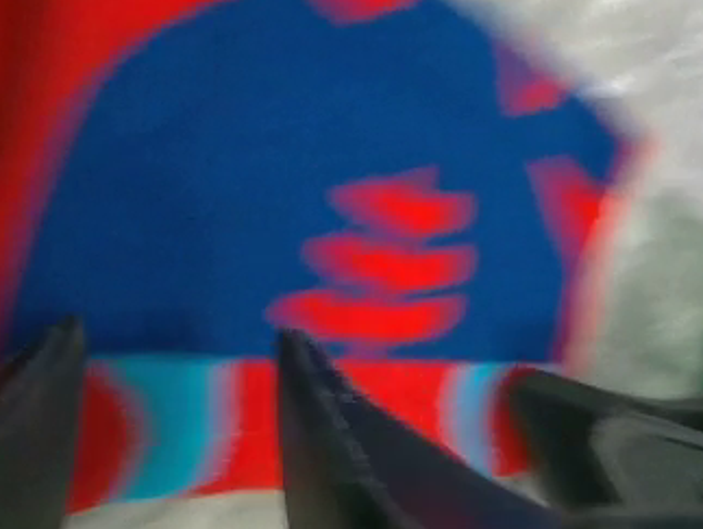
From where the picture was taken, point column 179, row 527 is about 209 mm away.
Measured from the camera, point column 473, row 131 is 248 mm away.
Point column 545, row 107 sits 280 mm from the camera.
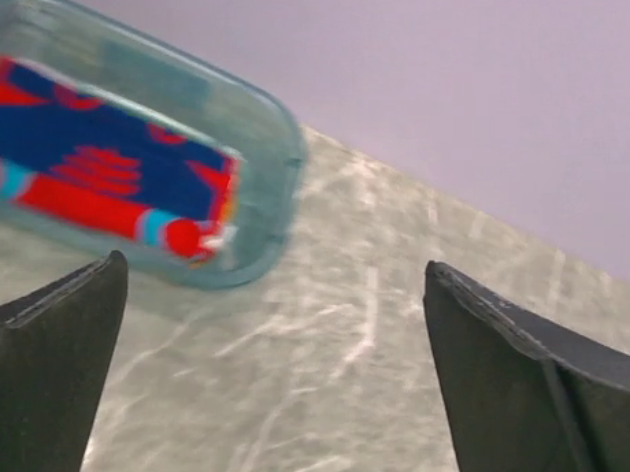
From where the picture was taken, point column 273, row 32 is about 603 mm away.
Measured from the camera, point column 317, row 398 is 556 mm away.
Point column 249, row 251 sits 552 mm from the camera.
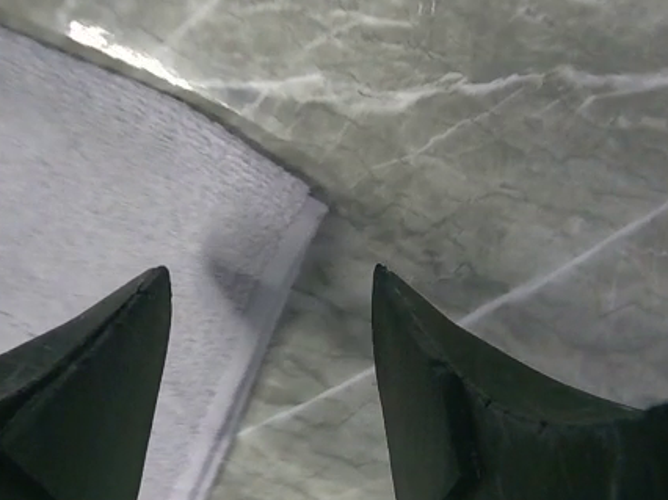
From where the picture was taken, point column 239, row 21 is about 146 mm away.
Measured from the camera, point column 377, row 284 is 140 mm away.
Point column 257, row 49 sits 148 mm from the camera.
